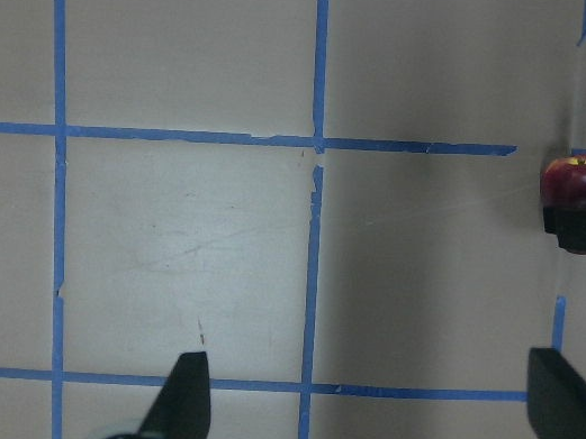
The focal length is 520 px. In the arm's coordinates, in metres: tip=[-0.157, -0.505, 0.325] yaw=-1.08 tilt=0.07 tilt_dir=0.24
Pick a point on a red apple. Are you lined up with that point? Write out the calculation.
Red apple: at (580, 180)
Spot straight below the gripper: (335, 219)
Offset right in the image ≈ 0.199 m
Offset up in the image ≈ 0.035 m
Image right, in the arm's axes = (cos(yaw), sin(yaw)) = (cos(-1.08), sin(-1.08)) = (0.471, -0.882)
Image up, in the arm's axes = (-sin(yaw), cos(yaw)) = (0.882, 0.471)
Move = offset right × image right + offset up × image up = 0.199 × (0.471, -0.882) + 0.035 × (0.882, 0.471) = (0.125, -0.159) m
New position = tip + move = (-0.157, -0.505) + (0.125, -0.159) = (-0.032, -0.664) m
Length of the move = √(0.125² + (-0.159)²) = 0.202 m
Lined up (within 0.02 m)? 0.202 ≥ 0.02, so no
